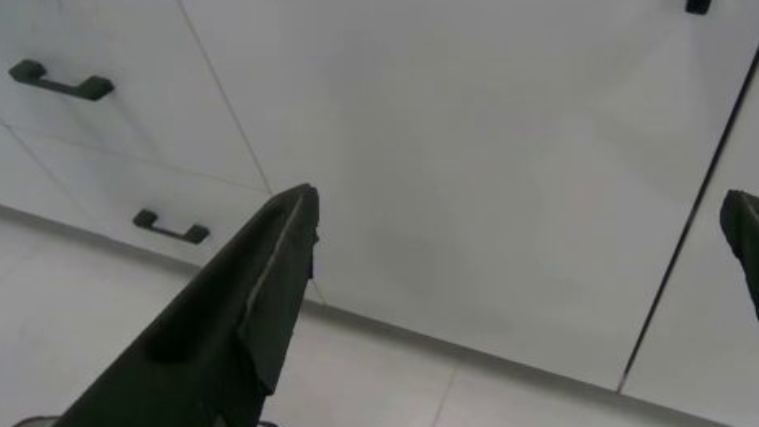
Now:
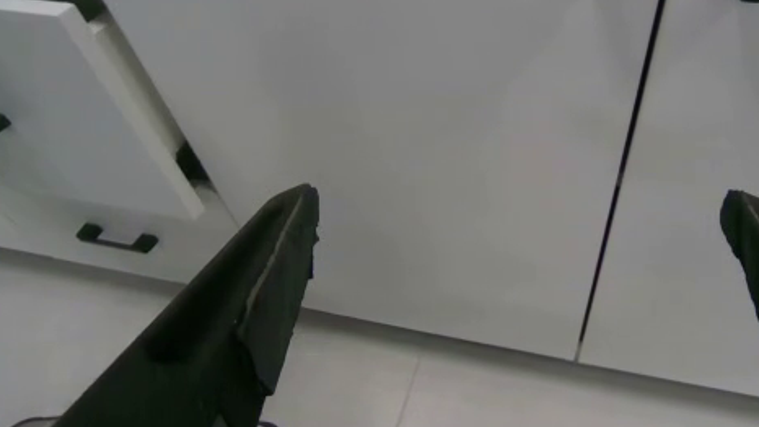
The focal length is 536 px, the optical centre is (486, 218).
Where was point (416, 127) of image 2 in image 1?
[482, 147]
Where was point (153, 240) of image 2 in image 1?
[204, 232]
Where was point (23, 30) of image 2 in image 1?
[104, 23]
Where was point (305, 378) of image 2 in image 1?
[340, 380]
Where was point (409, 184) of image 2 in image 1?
[467, 202]
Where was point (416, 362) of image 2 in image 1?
[451, 374]
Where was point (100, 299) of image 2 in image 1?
[148, 280]
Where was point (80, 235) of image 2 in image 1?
[136, 221]
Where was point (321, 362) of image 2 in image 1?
[355, 365]
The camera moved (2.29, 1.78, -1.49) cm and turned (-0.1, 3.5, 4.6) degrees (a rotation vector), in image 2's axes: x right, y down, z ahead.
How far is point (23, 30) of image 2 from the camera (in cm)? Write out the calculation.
Same point in image 1: (104, 23)
Lens distortion: small
With the camera's turn undone = (104, 23) rotated by (0.1, -3.5, -4.6) degrees = (37, 47)
Shift in y = 47 − 30 = 17 px
Pixels from centre = 47 − 218 = -171 px
Depth = (focal length × move down − pixels from centre × move ahead) / shift = (536 × 1.78 − (-171) × (-1.49)) / 17 = (954.08 − 254.79) / 17 = 699.29 / 17 = 41.1 cm
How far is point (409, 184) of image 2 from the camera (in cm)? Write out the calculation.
Same point in image 1: (467, 202)
Lens distortion: small
With the camera's turn undone = (467, 202) rotated by (0.1, -3.5, -4.6) degrees = (433, 204)
Shift in x = 433 − 409 = 24 px
Pixels from centre = 433 − 486 = -53 px
Depth = (focal length × move right − pixels from centre × move ahead) / shift = (536 × 2.29 − (-53) × (-1.49)) / 24 = (1227.44 − 78.97) / 24 = 1148.47 / 24 = 47.9 cm
